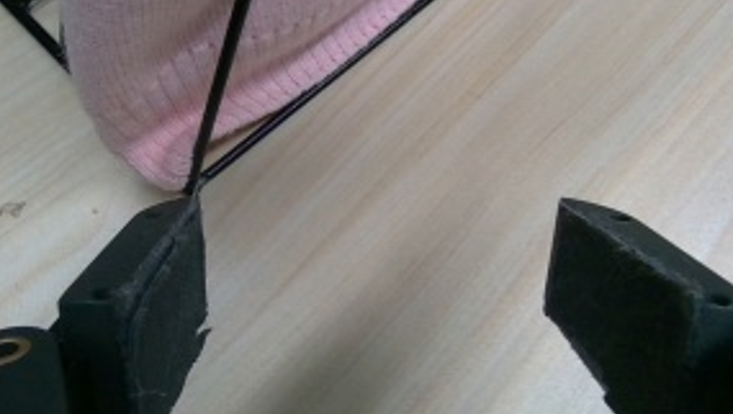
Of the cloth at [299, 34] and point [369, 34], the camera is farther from point [369, 34].
